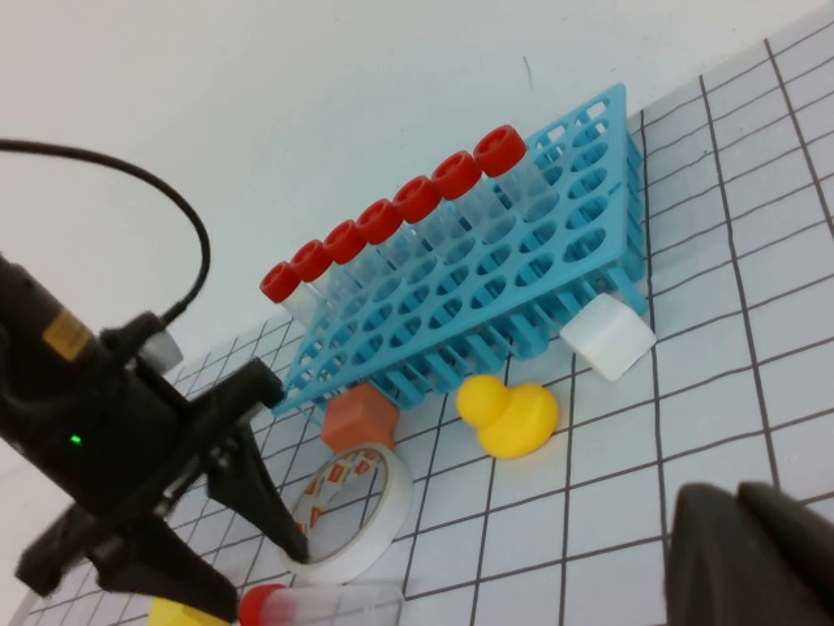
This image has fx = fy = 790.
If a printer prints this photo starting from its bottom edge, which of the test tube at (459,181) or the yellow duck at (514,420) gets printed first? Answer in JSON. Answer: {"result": "the yellow duck"}
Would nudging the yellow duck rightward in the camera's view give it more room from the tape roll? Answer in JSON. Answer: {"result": "yes"}
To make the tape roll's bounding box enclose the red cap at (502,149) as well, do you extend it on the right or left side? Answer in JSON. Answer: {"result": "right"}
